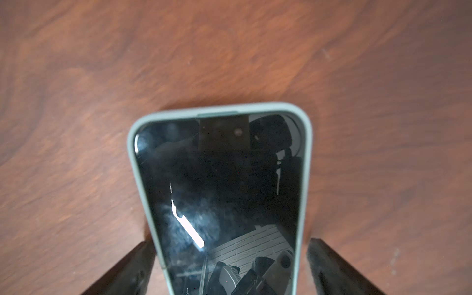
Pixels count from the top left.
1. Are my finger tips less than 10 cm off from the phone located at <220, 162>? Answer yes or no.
yes
